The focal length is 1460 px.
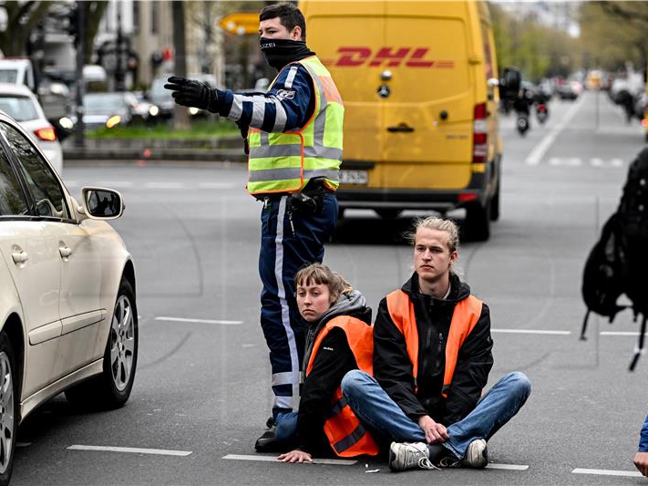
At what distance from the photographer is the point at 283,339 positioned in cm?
660

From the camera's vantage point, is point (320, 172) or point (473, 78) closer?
point (320, 172)

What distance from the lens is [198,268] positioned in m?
14.0

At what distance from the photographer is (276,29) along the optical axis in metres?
6.51

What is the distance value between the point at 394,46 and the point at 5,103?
630 cm

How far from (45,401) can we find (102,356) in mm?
848

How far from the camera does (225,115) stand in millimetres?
6109

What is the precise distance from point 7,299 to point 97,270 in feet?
4.76

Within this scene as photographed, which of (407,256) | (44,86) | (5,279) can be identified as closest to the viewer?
(5,279)

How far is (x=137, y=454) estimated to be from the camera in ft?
20.9

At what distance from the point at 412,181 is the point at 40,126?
5673 millimetres

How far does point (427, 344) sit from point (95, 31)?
46103mm

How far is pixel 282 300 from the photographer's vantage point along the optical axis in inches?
260

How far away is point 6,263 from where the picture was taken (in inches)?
221

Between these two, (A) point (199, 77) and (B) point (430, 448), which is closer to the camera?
(B) point (430, 448)

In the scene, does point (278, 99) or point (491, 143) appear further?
point (491, 143)

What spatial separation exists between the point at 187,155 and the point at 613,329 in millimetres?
22514

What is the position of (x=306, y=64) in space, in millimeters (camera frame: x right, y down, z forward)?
(-78, -800, 6519)

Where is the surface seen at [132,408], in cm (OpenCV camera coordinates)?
(-98, 85, 744)

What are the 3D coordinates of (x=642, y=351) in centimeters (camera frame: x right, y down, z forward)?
(95, 32, 435)

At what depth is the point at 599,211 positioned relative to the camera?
20.6 meters

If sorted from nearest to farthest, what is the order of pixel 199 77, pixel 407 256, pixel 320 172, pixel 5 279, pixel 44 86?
pixel 5 279, pixel 320 172, pixel 407 256, pixel 44 86, pixel 199 77

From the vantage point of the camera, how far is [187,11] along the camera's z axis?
250ft
